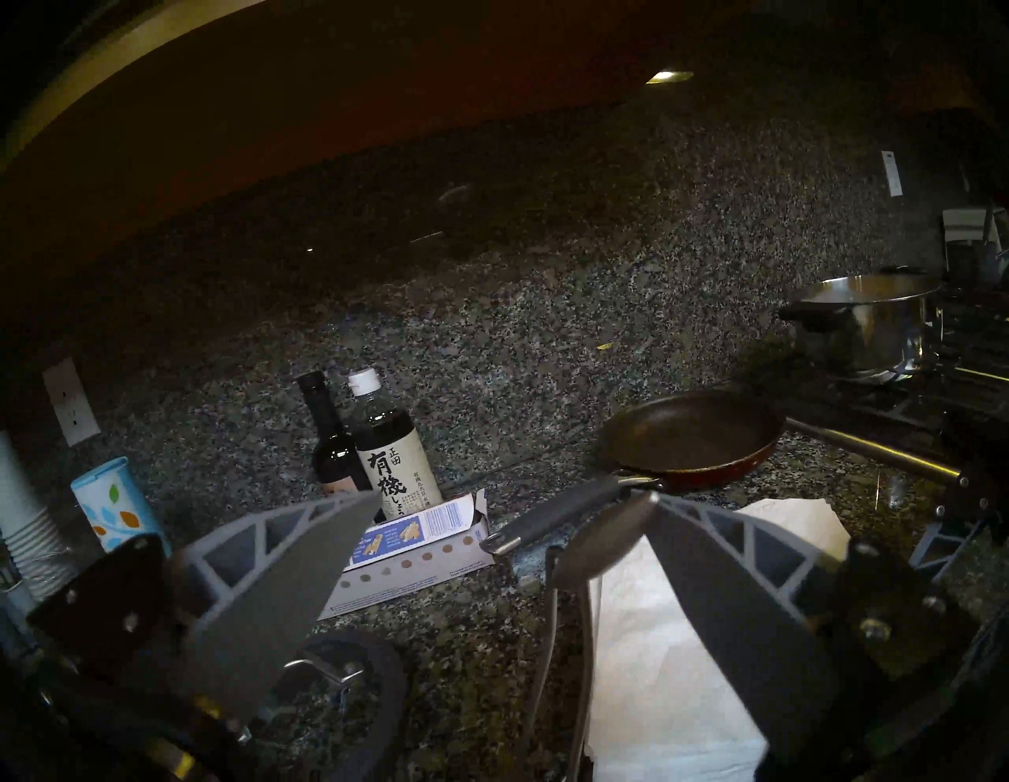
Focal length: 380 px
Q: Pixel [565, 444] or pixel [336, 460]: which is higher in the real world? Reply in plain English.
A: It's pixel [336, 460].
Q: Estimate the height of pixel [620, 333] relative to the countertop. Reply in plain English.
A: It's 13.6 cm up.
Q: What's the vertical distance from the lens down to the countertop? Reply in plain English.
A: The camera is at 24.8 cm.
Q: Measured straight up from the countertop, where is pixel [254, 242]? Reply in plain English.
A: It's 38.6 cm up.
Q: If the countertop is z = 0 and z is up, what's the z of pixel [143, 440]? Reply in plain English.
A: Its height is 20.8 cm.
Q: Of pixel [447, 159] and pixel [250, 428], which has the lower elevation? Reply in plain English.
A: It's pixel [250, 428].
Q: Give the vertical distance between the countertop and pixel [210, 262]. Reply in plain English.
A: It's 38.2 cm up.
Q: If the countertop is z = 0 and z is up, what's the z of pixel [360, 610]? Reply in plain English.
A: It's 0.0 cm up.
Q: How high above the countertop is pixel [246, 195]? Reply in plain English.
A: Its height is 44.3 cm.
